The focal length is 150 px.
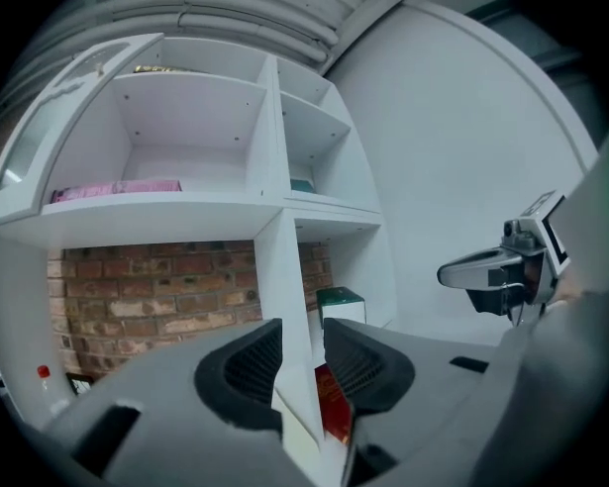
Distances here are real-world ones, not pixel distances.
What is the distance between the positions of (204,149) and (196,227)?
33.1 cm

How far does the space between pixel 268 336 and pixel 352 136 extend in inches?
21.76

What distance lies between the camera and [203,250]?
0.41m

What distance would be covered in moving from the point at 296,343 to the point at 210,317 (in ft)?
1.08

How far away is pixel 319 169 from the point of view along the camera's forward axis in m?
0.56

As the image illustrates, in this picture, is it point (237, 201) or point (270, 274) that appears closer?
point (237, 201)

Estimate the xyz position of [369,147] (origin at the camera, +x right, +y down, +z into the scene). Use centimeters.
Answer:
(36.5, -53.7, 72.0)

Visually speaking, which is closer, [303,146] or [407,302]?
[303,146]

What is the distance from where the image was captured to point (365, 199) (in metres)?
0.40

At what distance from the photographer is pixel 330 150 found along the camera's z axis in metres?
0.50

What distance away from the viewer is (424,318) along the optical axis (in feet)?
1.74

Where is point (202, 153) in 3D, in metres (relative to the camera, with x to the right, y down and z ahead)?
(-0.324, -0.289, 0.382)

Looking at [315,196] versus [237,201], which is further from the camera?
[315,196]

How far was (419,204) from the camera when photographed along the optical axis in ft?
1.79

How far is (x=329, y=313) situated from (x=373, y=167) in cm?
78.2

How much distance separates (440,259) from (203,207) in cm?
76.7

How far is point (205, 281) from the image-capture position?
1.299 feet

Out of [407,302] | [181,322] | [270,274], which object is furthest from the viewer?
[407,302]

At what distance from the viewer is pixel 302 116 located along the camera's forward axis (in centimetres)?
35.4

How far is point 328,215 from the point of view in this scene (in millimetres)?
266

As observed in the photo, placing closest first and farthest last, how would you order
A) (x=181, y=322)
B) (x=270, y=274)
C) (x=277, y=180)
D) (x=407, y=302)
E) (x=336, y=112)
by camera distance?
1. (x=277, y=180)
2. (x=270, y=274)
3. (x=181, y=322)
4. (x=336, y=112)
5. (x=407, y=302)

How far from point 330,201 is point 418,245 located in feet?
1.79

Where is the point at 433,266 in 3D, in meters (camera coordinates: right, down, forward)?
(0.543, 0.096, 0.513)
